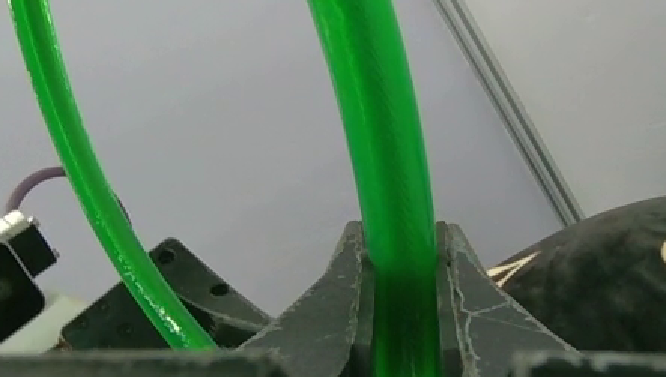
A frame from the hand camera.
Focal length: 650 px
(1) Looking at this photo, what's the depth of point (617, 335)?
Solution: 54.4 cm
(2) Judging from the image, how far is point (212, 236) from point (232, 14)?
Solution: 29.9 cm
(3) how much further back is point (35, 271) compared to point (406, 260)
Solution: 19.2 cm
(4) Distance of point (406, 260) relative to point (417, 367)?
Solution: 2.1 cm
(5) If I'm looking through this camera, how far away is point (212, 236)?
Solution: 86.6 cm
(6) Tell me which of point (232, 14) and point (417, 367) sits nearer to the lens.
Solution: point (417, 367)
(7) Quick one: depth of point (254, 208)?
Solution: 88.2 cm
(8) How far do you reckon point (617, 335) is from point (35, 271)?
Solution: 45.6 cm
